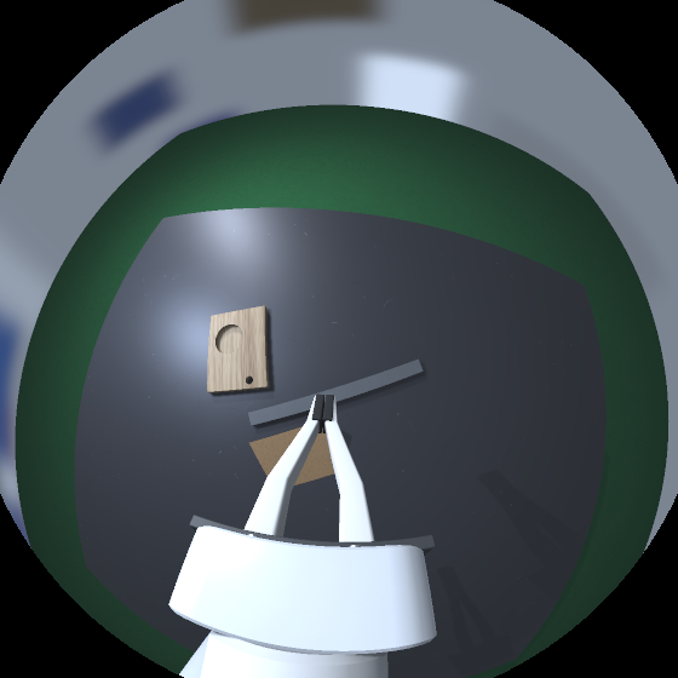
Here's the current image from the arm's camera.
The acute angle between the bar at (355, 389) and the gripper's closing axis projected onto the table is 20°.
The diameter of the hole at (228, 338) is 1.8 in.
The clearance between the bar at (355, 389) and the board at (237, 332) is 1.0 in.
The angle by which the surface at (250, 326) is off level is 0°.
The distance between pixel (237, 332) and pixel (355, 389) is 7.3 in.
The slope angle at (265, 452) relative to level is 23°.
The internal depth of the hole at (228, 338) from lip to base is 0.3 in.
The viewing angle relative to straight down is 21°.
